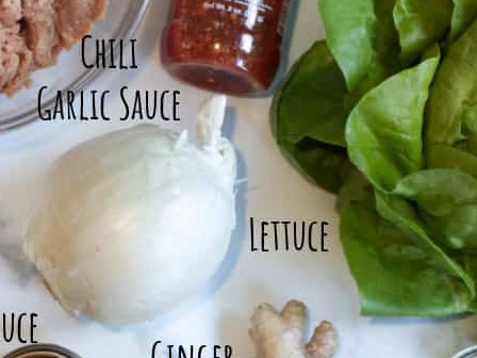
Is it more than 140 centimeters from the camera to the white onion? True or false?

false

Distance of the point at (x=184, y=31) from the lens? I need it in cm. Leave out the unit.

71.8

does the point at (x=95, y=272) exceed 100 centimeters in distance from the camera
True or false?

false

